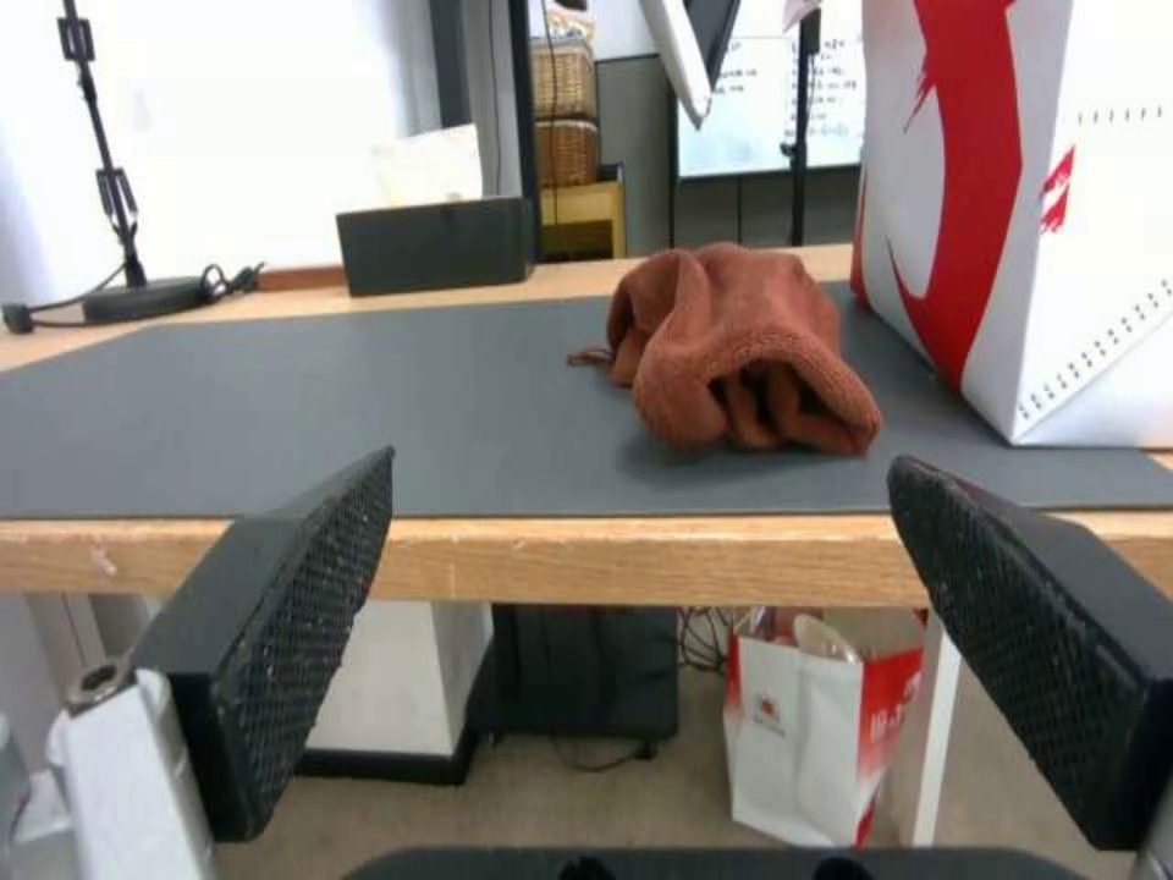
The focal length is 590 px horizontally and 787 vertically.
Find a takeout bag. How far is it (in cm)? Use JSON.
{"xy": [813, 722], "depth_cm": 90.1}
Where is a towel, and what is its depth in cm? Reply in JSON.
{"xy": [722, 331], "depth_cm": 22.1}
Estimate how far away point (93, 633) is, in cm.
101.1
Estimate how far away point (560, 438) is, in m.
0.289
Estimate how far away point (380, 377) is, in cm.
40.4
